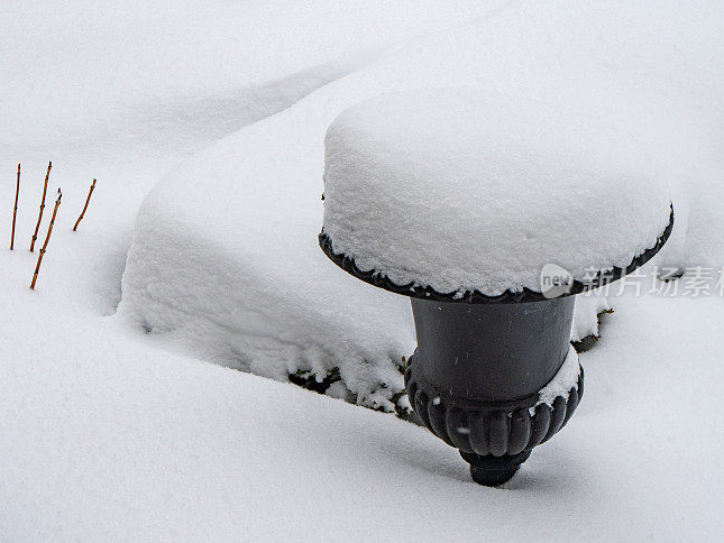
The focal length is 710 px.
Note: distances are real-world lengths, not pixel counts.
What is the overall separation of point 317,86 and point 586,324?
1.80 m

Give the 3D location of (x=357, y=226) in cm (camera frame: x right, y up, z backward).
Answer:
(-1, 8, -132)

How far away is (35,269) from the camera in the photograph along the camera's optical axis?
223 cm

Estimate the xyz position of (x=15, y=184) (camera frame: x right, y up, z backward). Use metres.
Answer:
(-1.51, 0.38, -3.06)

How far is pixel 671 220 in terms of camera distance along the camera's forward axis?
4.71 ft

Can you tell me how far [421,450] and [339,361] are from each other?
0.36 meters

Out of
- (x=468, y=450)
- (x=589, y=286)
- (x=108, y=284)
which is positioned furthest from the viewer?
(x=108, y=284)

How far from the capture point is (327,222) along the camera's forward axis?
1421 millimetres

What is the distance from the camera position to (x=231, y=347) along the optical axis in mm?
2032

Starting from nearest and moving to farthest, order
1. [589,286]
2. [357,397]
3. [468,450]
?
[589,286] → [468,450] → [357,397]

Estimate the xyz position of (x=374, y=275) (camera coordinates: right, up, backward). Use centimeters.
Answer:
(2, -1, -129)

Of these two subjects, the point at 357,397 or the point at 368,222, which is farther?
the point at 357,397

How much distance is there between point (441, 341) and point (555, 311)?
9.3 inches

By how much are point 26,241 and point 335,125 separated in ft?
5.03

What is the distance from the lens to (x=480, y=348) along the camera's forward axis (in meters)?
1.44

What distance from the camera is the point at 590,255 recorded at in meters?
1.25

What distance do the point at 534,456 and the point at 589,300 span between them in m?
0.68

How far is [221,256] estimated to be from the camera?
203 cm

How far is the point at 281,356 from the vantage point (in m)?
2.00

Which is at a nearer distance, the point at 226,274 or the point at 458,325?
the point at 458,325

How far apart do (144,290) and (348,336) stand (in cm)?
66

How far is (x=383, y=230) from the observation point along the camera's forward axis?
1.29 m
